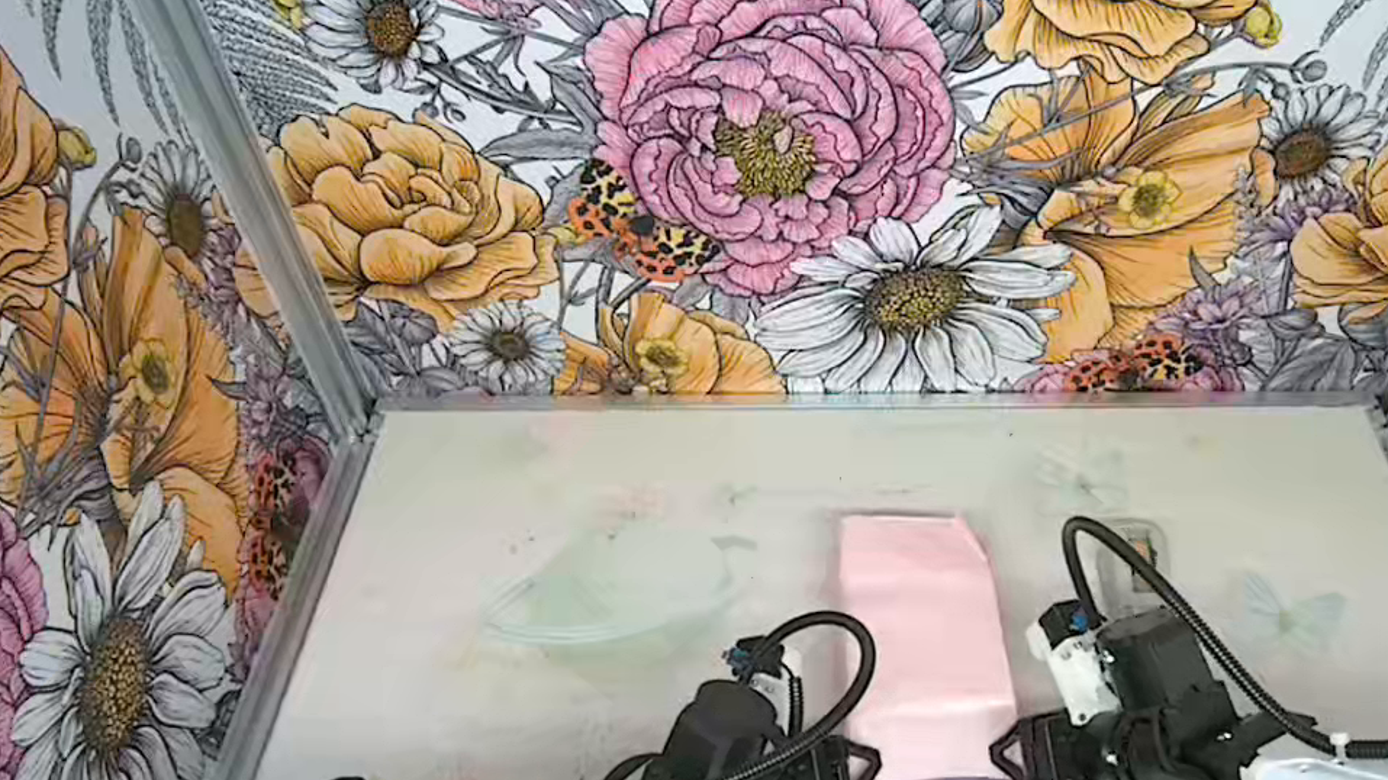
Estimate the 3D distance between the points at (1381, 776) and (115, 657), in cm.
90.2
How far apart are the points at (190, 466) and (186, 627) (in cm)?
14.2
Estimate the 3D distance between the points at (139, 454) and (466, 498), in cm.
32.1
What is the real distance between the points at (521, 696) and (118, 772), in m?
0.313
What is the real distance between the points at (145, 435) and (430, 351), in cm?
36.5
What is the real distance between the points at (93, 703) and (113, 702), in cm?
2.5
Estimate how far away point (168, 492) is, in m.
0.945
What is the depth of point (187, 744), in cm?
96.5
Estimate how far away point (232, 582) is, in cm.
104.4
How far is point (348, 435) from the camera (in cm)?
127.7
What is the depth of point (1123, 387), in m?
1.298
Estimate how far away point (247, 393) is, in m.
1.073
